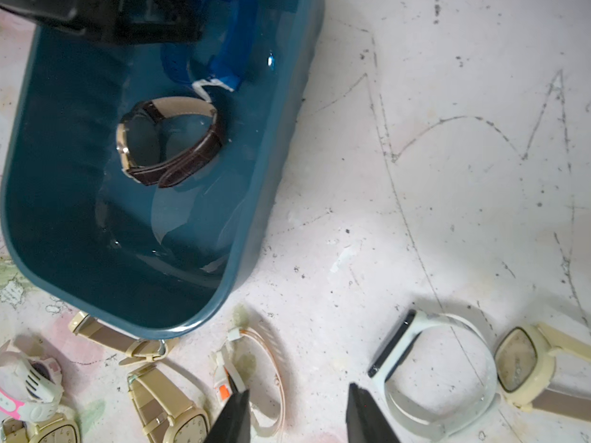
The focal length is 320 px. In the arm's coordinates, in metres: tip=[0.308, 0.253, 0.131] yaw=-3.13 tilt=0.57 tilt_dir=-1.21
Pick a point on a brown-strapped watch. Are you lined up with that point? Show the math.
Brown-strapped watch: at (169, 141)
Where the gripper would land: (336, 325)
Error right in the image: about -0.122 m
Error up in the image: about 0.118 m
Image right, in the arm's axes = (cos(yaw), sin(yaw)) = (cos(-3.13), sin(-3.13)) = (-1.000, -0.012)
Image up, in the arm's axes = (-sin(yaw), cos(yaw)) = (0.012, -1.000)
Move = error right * image right + error up * image up = -0.122 * (-1.000, -0.012) + 0.118 * (0.012, -1.000) = (0.123, -0.117) m
Goal = tip + move = (0.308, 0.253) + (0.123, -0.117) = (0.431, 0.136) m
Distance to move = sqrt(0.123^2 + (-0.117)^2) = 0.170 m
Lined up (within 0.02 m)? 0.170 >= 0.02, so no
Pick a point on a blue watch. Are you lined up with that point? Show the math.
Blue watch: at (234, 32)
Where the gripper would land: (336, 325)
Error right in the image: about -0.058 m
Error up in the image: about 0.169 m
Image right, in the arm's axes = (cos(yaw), sin(yaw)) = (cos(-3.13), sin(-3.13)) = (-1.000, -0.012)
Image up, in the arm's axes = (-sin(yaw), cos(yaw)) = (0.012, -1.000)
Move = error right * image right + error up * image up = -0.058 * (-1.000, -0.012) + 0.169 * (0.012, -1.000) = (0.060, -0.168) m
Goal = tip + move = (0.308, 0.253) + (0.060, -0.168) = (0.368, 0.085) m
Distance to move = sqrt(0.060^2 + (-0.168)^2) = 0.178 m
Lined up (within 0.02 m)? 0.178 >= 0.02, so no
